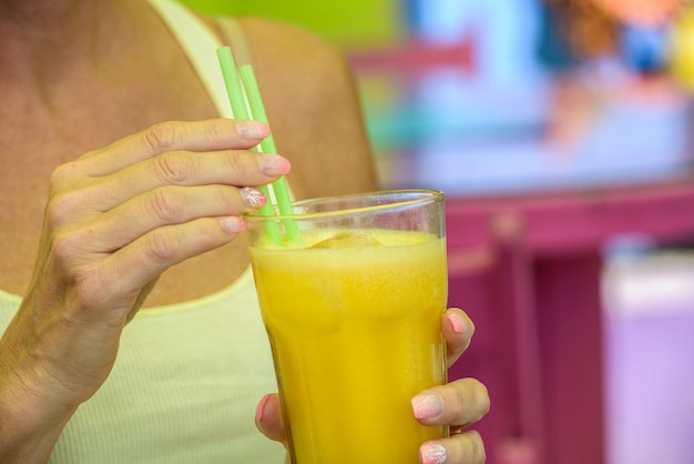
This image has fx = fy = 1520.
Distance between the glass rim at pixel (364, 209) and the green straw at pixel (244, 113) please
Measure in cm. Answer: 7.3 cm
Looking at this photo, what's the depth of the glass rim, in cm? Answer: 59.1 cm
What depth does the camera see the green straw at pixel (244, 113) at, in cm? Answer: 62.7 cm
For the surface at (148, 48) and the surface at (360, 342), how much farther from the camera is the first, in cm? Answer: 25.6 cm
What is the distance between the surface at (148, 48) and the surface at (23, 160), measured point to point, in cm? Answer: 10.9 cm
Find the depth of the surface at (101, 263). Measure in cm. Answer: 58.2 cm
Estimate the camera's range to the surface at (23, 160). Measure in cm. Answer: 80.2 cm
